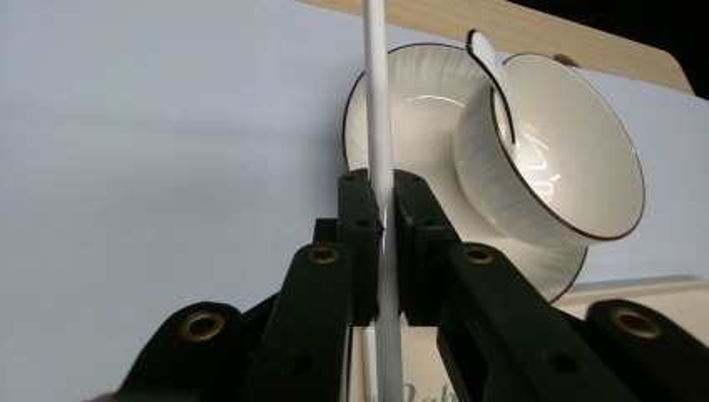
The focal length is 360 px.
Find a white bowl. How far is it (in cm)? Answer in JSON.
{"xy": [552, 186], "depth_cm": 23.9}
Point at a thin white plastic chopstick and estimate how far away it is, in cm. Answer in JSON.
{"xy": [387, 327], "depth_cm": 9.2}
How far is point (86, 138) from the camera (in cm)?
17.5
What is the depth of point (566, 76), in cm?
22.9
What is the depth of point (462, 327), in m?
0.07
